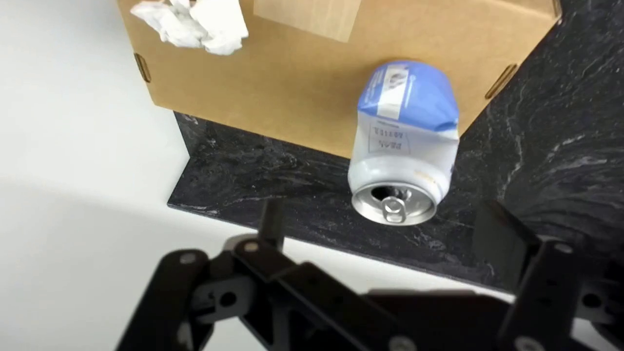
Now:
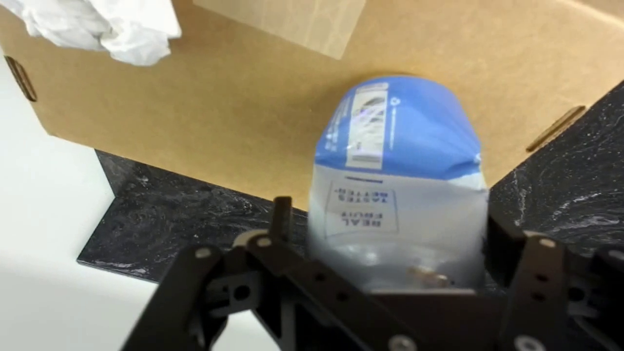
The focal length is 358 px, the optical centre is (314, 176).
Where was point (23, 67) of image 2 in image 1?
[145, 60]
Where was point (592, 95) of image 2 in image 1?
[518, 56]
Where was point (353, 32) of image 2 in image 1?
[353, 25]
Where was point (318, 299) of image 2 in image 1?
on the gripper
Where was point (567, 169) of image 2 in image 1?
[551, 116]
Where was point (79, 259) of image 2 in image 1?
[168, 203]
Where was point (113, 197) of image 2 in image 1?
[189, 157]
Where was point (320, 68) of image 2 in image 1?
[335, 49]
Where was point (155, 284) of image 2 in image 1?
[225, 223]
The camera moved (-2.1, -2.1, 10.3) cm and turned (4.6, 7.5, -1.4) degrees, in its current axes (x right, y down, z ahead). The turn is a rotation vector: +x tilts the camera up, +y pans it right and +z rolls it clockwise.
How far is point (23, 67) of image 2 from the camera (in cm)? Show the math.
Match in image 1: (145, 60)
Lens distortion: small
Corrected for the turn = (145, 60) rotated by (-4.6, -7.5, 1.4) degrees = (91, 79)
Parallax in x = 91 - 23 = 68 px
Pixels from centre = 91 - 314 = -223 px
Depth = (focal length * move right - pixels from centre * move ahead) / parallax = (358 * (-2.1) - (-223) * 10.3) / 68 = (-751.8 - (-2296.9)) / 68 = 1545.1 / 68 = 22.7 cm
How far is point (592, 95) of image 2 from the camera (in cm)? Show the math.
Match in image 1: (518, 56)
Lens distortion: small
Corrected for the turn = (518, 56) rotated by (-4.6, -7.5, 1.4) degrees = (459, 98)
Parallax in x = 459 - 592 = -133 px
Pixels from centre = 459 - 314 = 145 px
Depth = (focal length * move right - pixels from centre * move ahead) / parallax = (358 * (-2.1) - 145 * 10.3) / (-133) = (-751.8 - 1493.5) / (-133) = -2245.3 / (-133) = 16.9 cm
